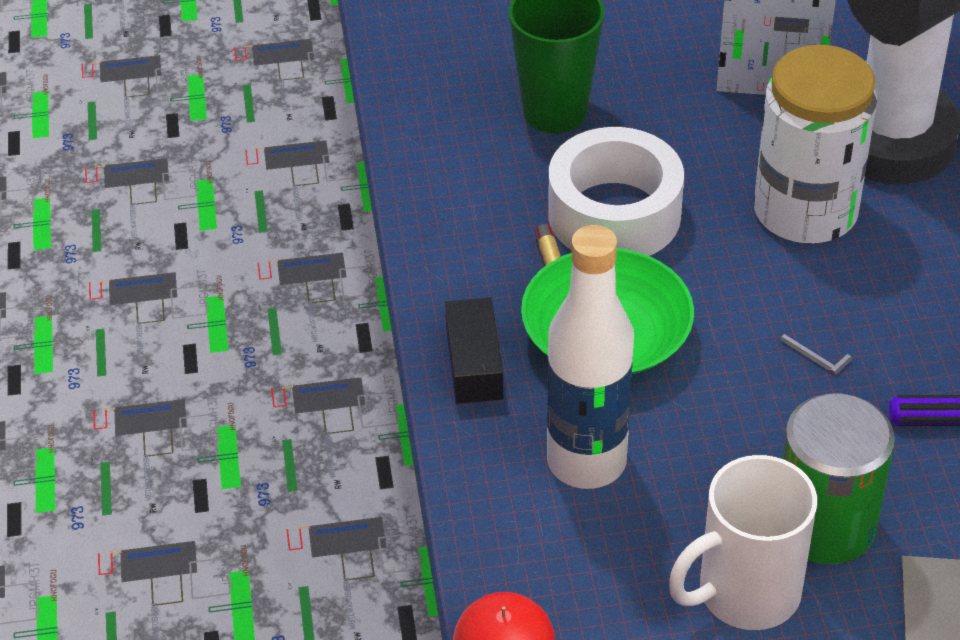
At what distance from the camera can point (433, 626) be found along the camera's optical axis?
89.23 inches

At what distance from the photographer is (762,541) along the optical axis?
4.592 ft

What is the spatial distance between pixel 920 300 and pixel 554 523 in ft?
1.210

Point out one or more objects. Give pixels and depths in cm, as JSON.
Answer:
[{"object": "battery", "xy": [547, 243], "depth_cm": 171.5}, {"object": "cup", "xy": [555, 63], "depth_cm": 175.4}]

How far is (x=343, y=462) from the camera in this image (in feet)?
7.940

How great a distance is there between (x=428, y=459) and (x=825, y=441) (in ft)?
1.010

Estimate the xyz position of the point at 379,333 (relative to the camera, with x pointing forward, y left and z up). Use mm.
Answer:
(2554, 122, -16)

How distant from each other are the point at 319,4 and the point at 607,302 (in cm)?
162.9

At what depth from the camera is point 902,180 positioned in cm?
176.6

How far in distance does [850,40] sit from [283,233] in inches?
38.43

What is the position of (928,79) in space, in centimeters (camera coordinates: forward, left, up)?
(171.9, -36.5, 19.6)

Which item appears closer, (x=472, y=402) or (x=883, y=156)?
(x=472, y=402)

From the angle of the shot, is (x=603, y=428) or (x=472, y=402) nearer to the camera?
(x=603, y=428)

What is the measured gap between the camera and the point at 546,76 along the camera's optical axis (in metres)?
1.768

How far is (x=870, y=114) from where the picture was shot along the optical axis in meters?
1.644

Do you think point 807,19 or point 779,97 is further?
point 807,19

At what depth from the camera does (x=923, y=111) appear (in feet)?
5.727

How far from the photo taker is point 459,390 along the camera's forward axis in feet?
5.274
